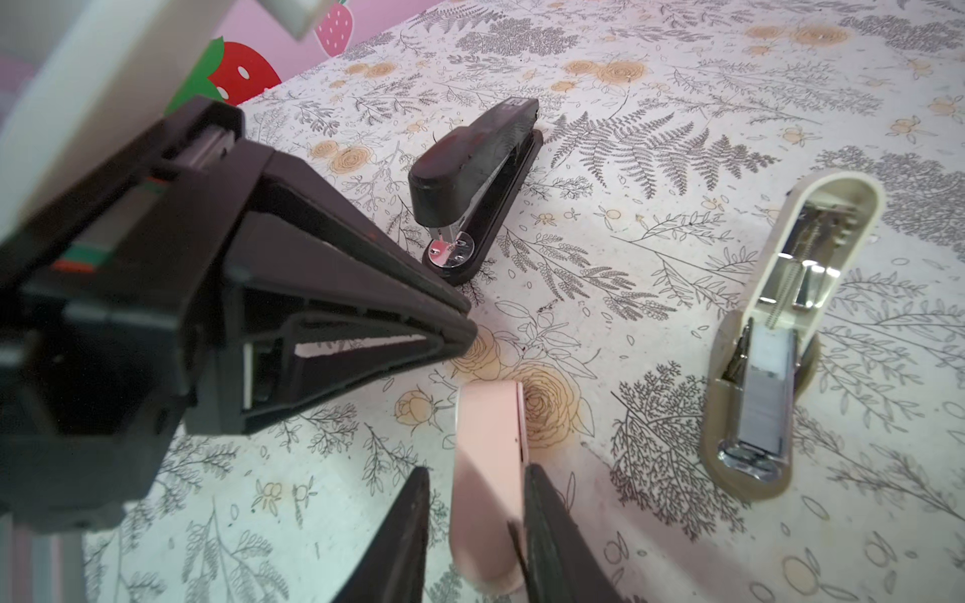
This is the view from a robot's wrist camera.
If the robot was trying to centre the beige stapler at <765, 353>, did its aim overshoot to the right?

no

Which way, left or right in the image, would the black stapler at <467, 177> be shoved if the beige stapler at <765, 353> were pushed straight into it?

left

